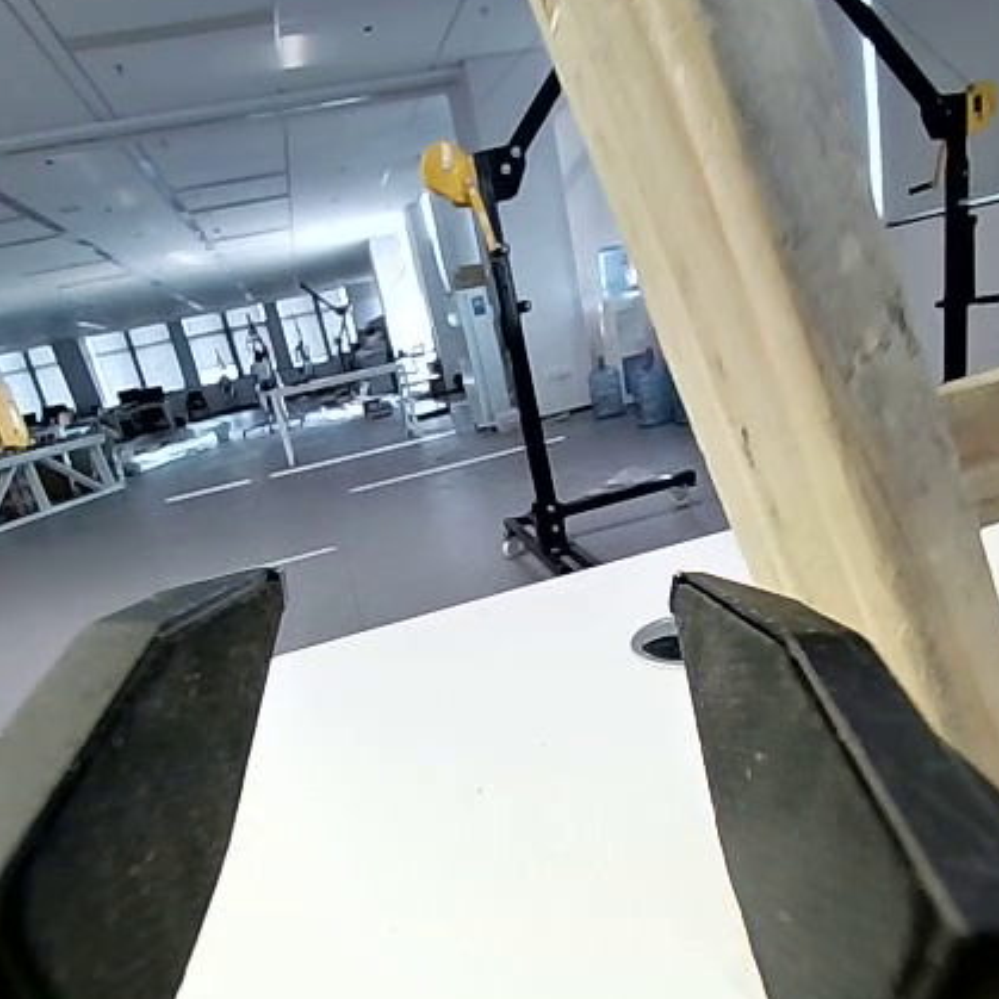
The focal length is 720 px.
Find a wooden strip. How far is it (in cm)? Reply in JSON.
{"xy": [687, 39], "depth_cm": 8.9}
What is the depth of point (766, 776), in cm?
7.1
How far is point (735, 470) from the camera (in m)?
0.120
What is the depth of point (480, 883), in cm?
23.5
